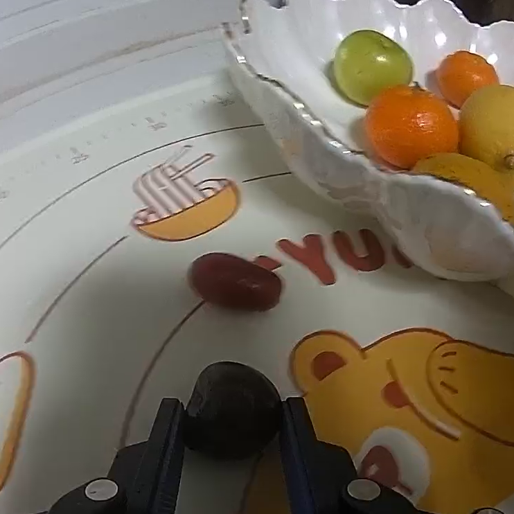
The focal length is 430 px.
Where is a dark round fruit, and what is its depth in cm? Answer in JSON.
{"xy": [234, 408], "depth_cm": 11.3}
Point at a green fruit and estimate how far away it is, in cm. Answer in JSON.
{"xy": [368, 64], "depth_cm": 20.4}
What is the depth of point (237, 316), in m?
0.156
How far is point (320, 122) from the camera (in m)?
0.116
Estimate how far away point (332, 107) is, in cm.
22.8
